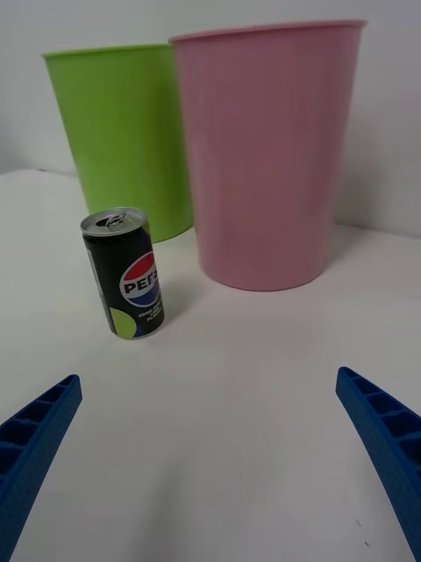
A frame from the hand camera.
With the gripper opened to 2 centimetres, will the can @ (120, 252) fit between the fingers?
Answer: no
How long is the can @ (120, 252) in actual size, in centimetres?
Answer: around 11 centimetres
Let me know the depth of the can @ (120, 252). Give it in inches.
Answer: around 10 inches
